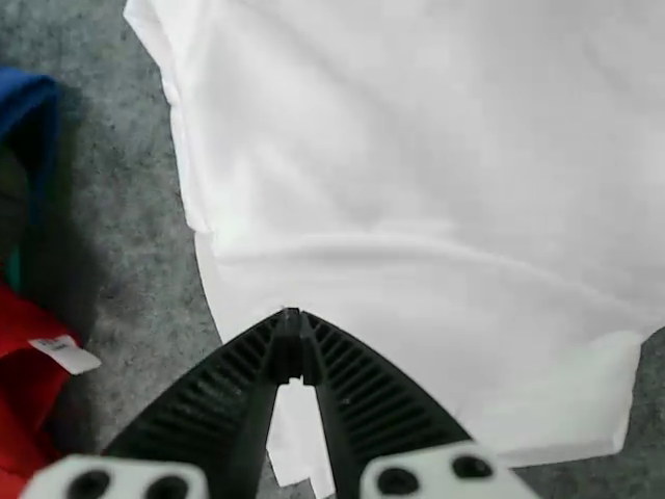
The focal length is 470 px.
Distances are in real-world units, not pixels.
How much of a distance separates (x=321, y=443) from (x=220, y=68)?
0.135 meters

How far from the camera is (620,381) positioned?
0.170 metres

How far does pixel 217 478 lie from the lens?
76 millimetres

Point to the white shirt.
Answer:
(416, 156)

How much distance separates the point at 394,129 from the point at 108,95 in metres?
0.093

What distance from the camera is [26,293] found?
0.544 ft

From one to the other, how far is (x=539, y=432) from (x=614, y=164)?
98mm

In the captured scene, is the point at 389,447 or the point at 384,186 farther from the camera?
the point at 384,186

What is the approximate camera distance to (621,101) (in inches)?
6.00

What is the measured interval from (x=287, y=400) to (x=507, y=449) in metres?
0.083

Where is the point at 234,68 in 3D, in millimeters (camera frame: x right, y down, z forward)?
(-28, -56, 151)

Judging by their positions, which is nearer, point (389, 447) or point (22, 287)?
point (389, 447)

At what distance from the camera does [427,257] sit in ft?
0.530

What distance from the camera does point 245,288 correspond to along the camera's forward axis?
0.164m

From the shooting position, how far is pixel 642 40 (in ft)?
0.489

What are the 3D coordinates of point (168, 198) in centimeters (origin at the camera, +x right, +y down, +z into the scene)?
(-5.1, -1.6, 15.9)

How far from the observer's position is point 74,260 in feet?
0.536
